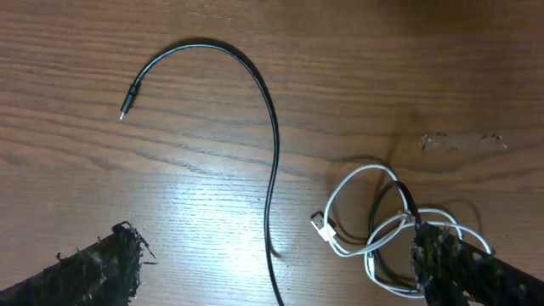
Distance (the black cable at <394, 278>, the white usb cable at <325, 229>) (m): 0.10
